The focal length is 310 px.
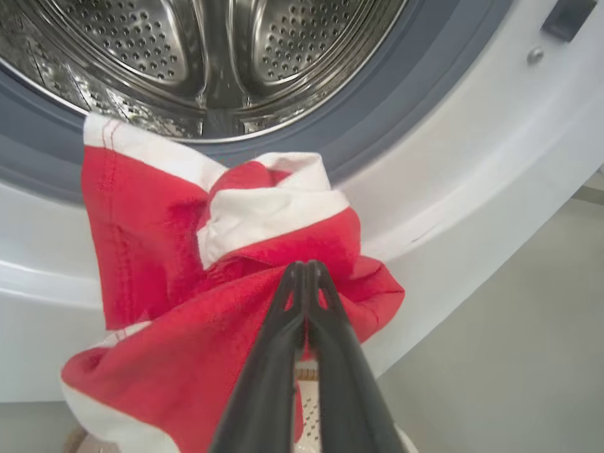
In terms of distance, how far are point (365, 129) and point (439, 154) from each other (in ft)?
0.183

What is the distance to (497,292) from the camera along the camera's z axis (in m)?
0.719

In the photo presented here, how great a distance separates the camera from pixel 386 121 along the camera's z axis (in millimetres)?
178

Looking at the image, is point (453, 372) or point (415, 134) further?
point (453, 372)

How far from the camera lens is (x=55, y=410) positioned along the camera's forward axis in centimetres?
34.2

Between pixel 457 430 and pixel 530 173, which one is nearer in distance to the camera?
pixel 530 173

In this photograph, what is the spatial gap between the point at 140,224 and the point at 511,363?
26.95 inches

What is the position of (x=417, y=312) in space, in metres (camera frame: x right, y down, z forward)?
(0.119, 0.089, 0.318)

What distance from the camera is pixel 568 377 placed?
1.916 ft

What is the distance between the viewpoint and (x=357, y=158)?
189 mm

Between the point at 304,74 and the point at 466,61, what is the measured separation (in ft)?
1.043

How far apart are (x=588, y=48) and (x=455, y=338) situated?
541 mm

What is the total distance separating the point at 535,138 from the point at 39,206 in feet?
1.014

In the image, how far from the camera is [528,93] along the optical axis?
17.7cm

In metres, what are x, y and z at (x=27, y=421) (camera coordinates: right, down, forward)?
(-0.303, 0.217, 0.328)

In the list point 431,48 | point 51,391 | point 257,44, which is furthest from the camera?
point 257,44

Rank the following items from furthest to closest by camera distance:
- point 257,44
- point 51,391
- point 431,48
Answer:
1. point 257,44
2. point 51,391
3. point 431,48

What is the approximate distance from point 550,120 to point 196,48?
0.442 m

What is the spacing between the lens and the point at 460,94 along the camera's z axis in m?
0.173

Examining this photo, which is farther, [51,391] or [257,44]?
[257,44]

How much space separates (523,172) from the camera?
202 millimetres

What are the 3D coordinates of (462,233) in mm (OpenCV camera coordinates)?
(124, 6, 235)

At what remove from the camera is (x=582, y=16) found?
0.150m
